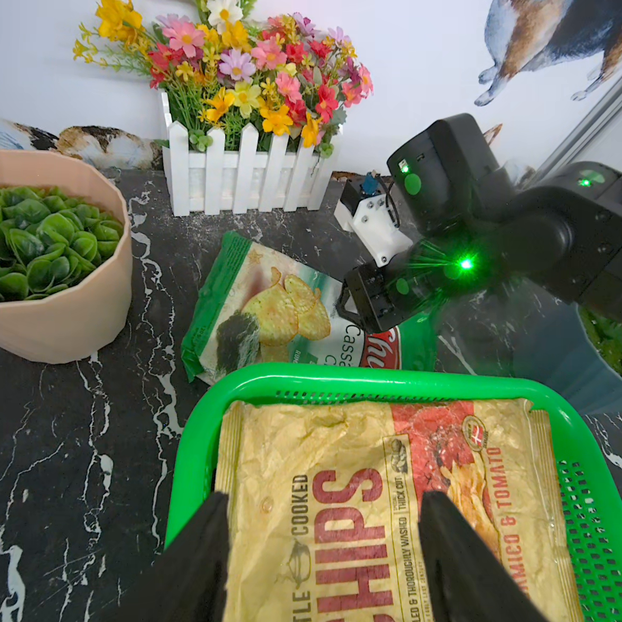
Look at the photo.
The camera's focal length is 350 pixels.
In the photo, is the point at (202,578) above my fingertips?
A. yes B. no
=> B
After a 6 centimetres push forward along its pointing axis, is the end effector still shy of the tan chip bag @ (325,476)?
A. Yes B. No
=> A
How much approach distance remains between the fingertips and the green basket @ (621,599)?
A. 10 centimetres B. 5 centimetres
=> A
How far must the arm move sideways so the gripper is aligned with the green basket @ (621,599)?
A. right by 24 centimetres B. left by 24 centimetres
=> A
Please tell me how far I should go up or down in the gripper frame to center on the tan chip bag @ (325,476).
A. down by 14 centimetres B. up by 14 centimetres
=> A
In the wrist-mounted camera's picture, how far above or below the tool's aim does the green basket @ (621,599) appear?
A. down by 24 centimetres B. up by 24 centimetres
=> A
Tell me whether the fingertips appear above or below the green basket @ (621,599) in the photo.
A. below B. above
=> B
